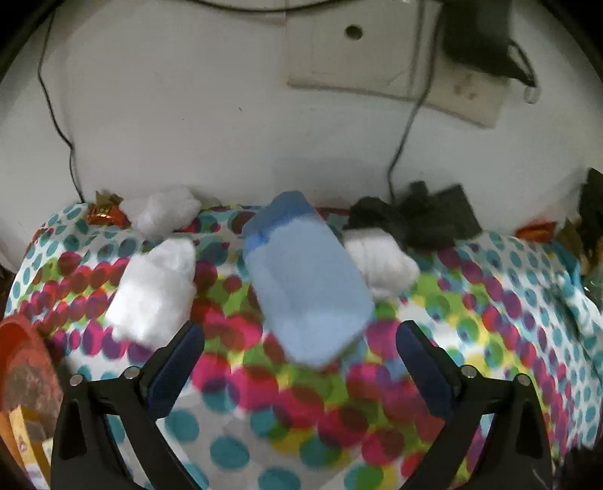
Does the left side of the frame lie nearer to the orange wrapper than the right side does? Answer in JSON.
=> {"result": "yes"}
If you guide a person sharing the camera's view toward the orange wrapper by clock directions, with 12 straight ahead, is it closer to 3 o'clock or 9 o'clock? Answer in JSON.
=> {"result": "9 o'clock"}
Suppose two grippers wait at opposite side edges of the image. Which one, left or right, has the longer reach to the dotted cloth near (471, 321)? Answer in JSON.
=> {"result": "left"}
